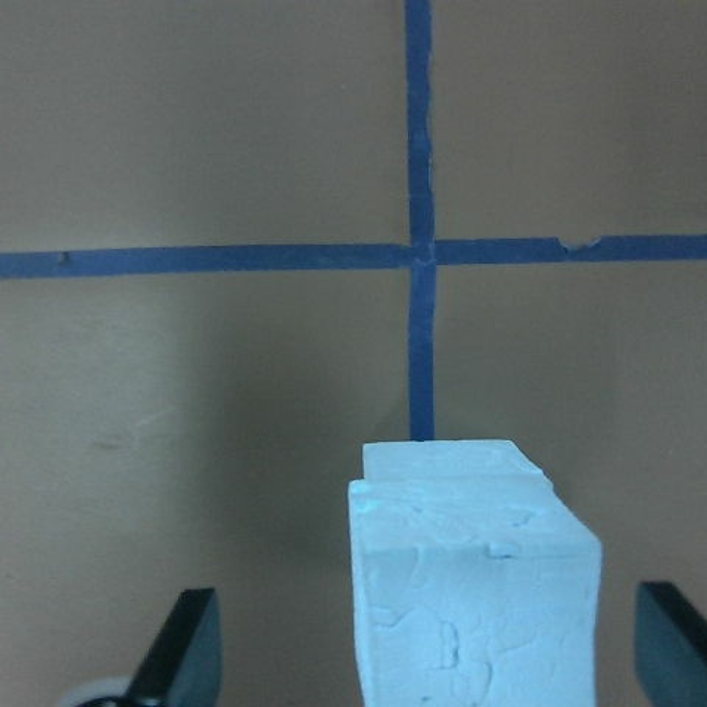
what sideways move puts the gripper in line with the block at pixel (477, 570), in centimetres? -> Estimate: 1.5 centimetres right.
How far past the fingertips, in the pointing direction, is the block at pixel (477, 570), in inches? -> About 0.6 inches.
